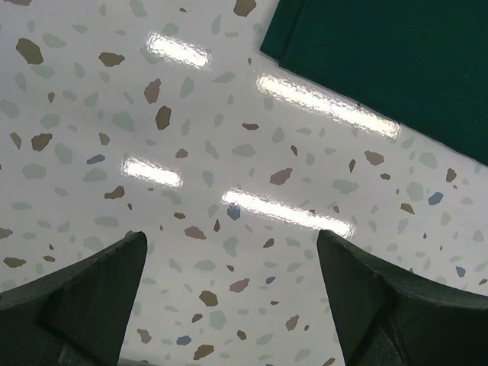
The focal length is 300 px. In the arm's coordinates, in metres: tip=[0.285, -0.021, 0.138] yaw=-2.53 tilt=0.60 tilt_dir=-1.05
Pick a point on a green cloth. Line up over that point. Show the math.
Green cloth: pixel (409, 59)
Where the gripper would land: (229, 177)
Offset right in the picture ≈ 0.156 m
Offset up in the picture ≈ 0.103 m
Picture right, in the arm's axes = (cos(yaw), sin(yaw)) = (cos(-2.53), sin(-2.53)) = (-0.819, -0.574)
Picture up, in the arm's axes = (-sin(yaw), cos(yaw)) = (0.574, -0.819)
Move = offset right × picture right + offset up × picture up = 0.156 × (-0.819, -0.574) + 0.103 × (0.574, -0.819) = (-0.069, -0.174) m
Target = tip + move = (0.285, -0.021) + (-0.069, -0.174) = (0.216, -0.195) m
Distance to move = √((-0.069)² + (-0.174)²) = 0.187 m
Lined up to begin with (within 0.02 m)? 0.187 ≥ 0.02, so no
